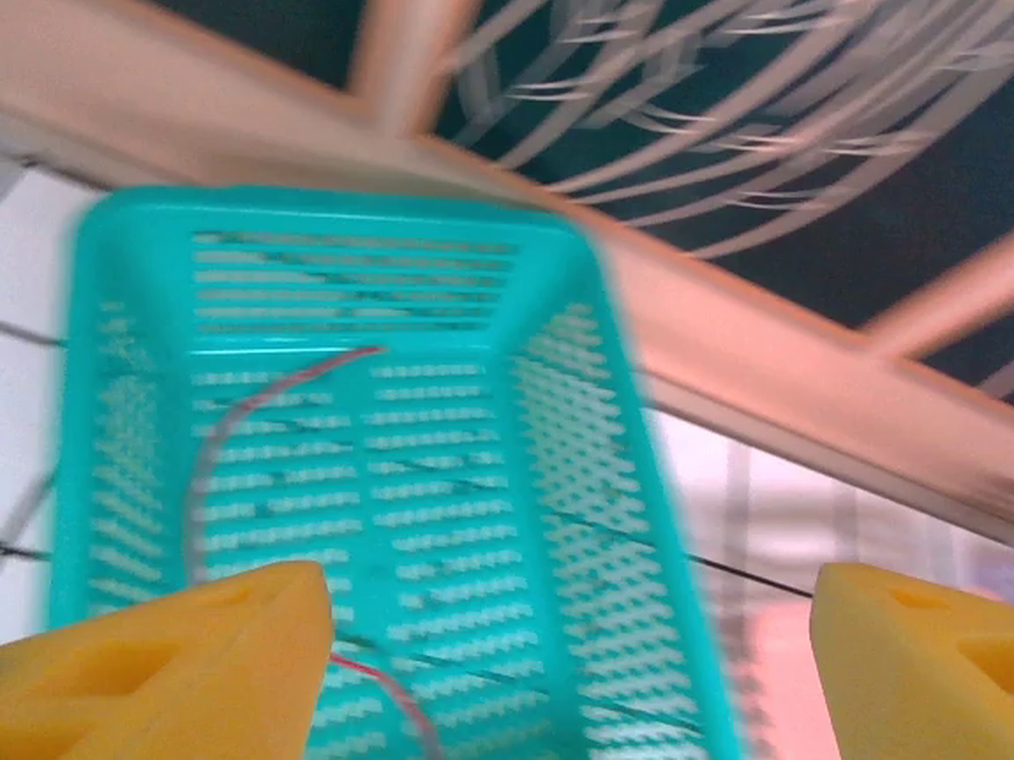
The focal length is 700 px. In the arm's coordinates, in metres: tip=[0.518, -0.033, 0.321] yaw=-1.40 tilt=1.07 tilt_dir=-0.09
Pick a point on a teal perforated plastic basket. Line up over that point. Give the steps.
Teal perforated plastic basket: at (464, 473)
Where the gripper would land: (287, 714)
Offset right in the picture: about 0.077 m
Offset up in the picture: about 0.133 m
Picture right, in the arm's axes = (cos(yaw), sin(yaw)) = (cos(-1.40), sin(-1.40)) = (0.170, -0.985)
Picture up, in the arm's axes = (-sin(yaw), cos(yaw)) = (0.985, 0.170)
Move = offset right * picture right + offset up * picture up = 0.077 * (0.170, -0.985) + 0.133 * (0.985, 0.170) = (0.144, -0.053) m
New position = tip + move = (0.518, -0.033) + (0.144, -0.053) = (0.662, -0.086) m
Distance to move = sqrt(0.144^2 + (-0.053)^2) = 0.153 m
Lined up before moving (within 0.02 m)? 0.153 >= 0.02, so no
